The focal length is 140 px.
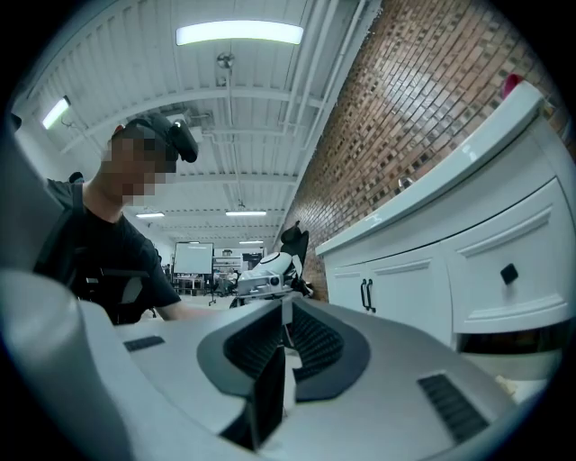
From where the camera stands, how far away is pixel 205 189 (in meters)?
2.477

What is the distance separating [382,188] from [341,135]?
77.7cm

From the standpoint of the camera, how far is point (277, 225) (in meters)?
4.010

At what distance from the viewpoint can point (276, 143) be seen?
6.009 ft

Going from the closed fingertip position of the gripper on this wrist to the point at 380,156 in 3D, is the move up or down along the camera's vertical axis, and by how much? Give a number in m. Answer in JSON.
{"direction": "up", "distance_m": 0.568}

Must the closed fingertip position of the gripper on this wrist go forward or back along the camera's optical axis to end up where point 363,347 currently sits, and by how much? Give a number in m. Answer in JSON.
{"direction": "back", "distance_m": 0.059}

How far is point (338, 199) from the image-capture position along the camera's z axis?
1345 millimetres

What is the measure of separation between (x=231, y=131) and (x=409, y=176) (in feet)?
6.108

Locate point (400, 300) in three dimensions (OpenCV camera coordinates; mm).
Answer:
(335, 210, 315)

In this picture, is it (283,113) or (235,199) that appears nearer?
(283,113)

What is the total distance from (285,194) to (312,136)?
5.077ft

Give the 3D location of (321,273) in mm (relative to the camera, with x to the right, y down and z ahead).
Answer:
(454, 588, 1789)

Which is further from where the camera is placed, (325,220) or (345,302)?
(325,220)

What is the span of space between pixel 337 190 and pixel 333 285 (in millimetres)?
1001

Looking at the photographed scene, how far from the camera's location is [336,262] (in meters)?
0.693

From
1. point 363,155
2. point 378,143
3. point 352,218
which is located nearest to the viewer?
point 378,143

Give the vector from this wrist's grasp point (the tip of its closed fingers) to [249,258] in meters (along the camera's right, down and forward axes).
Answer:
(-1.035, 0.719, 3.454)

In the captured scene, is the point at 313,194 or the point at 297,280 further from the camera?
the point at 313,194

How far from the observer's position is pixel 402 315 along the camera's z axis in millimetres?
295

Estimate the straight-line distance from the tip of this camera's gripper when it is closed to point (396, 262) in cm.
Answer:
41.1

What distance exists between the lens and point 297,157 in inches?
83.22

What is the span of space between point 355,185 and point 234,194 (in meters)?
2.455

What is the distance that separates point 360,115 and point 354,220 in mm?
913

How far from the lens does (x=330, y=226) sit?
1535mm

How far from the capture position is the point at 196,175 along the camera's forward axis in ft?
6.913

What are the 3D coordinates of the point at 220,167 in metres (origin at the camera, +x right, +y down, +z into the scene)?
(-1.154, -1.082, 2.076)

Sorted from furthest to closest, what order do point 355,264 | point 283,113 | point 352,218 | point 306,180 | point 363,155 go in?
point 306,180
point 283,113
point 352,218
point 363,155
point 355,264
